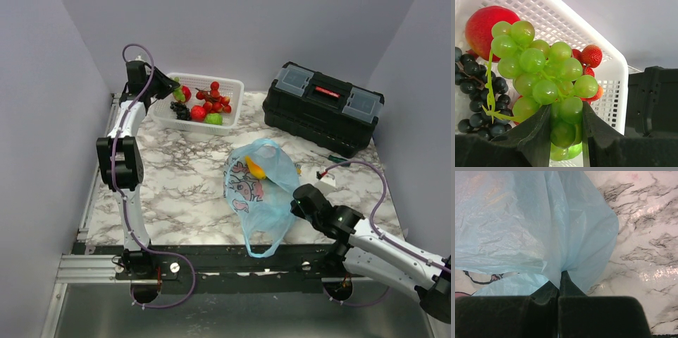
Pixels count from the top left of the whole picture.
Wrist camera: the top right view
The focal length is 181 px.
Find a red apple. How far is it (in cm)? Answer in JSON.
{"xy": [484, 26], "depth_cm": 20.9}
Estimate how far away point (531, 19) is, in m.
0.272
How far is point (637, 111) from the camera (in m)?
0.456
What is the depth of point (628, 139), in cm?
3.4
